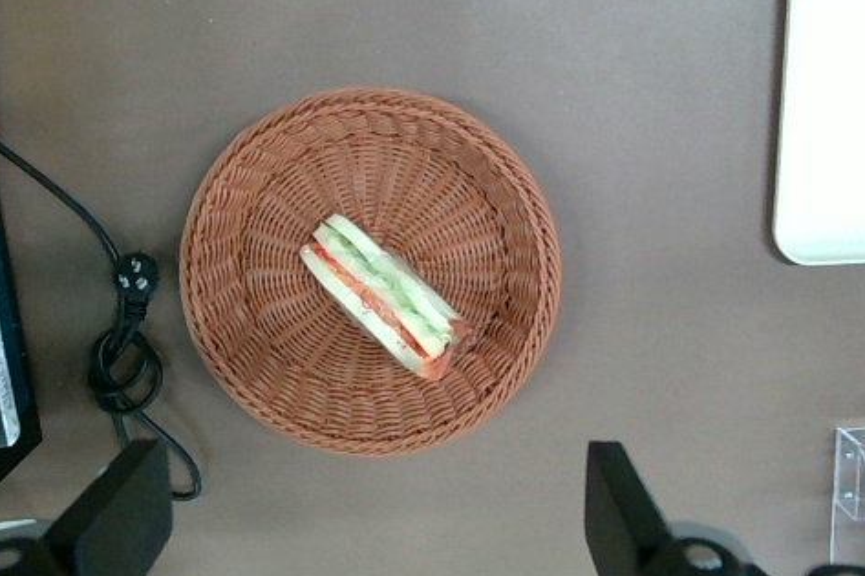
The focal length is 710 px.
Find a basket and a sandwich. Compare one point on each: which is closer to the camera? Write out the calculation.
Basket: at (251, 216), depth ≈ 57.2 cm
Sandwich: at (381, 297), depth ≈ 51.1 cm
Compare the depths: 51.1 < 57.2
Closer to the camera: sandwich
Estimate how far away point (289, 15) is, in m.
0.56
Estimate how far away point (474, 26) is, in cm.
56.5
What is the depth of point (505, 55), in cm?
57.0
